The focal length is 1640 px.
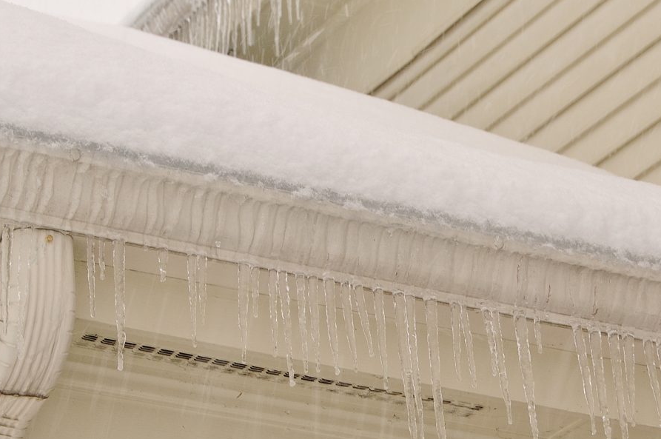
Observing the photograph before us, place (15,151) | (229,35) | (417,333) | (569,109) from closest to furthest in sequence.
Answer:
(15,151) → (417,333) → (569,109) → (229,35)

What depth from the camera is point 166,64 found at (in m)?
2.56

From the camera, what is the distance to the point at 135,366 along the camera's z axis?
252cm

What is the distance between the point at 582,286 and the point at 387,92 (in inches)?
134

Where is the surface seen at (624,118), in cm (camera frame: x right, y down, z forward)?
(87, -30, 483)

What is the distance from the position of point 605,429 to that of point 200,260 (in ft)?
2.68

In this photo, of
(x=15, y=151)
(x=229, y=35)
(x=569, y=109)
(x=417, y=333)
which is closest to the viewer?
(x=15, y=151)

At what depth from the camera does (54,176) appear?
7.14 ft

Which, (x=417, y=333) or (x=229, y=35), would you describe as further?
(x=229, y=35)

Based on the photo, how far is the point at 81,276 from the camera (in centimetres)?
233

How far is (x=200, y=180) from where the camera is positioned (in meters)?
2.26

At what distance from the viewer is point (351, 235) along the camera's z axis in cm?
237

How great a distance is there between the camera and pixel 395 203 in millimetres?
2391

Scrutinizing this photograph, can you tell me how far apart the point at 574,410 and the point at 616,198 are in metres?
0.36

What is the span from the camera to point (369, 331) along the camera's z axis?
8.31ft

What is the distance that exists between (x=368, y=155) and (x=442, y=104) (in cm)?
320

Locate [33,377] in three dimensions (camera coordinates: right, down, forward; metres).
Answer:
(-0.40, 0.22, 2.26)

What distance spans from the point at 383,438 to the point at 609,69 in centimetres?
245

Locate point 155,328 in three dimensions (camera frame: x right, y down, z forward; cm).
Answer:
(-25, 16, 241)

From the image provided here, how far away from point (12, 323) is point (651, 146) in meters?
2.88

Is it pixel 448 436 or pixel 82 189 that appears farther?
pixel 448 436

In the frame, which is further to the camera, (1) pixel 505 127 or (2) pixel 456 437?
(1) pixel 505 127

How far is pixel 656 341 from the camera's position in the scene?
2.62 metres
